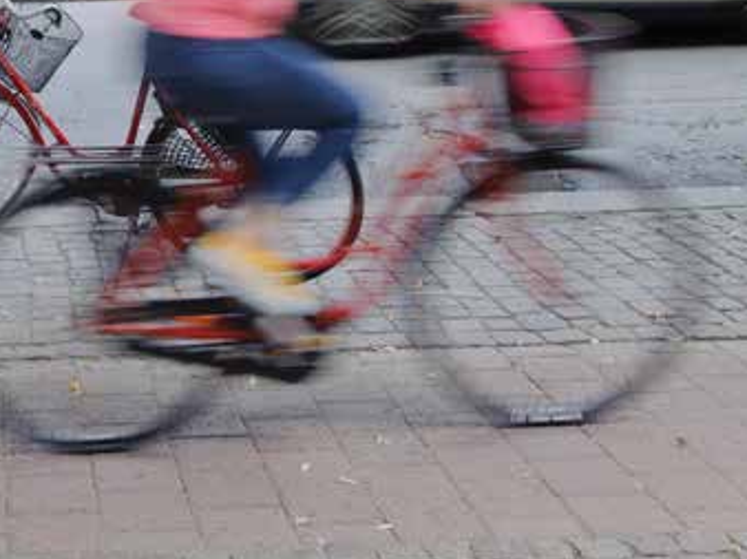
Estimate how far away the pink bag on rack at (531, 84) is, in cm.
383.8
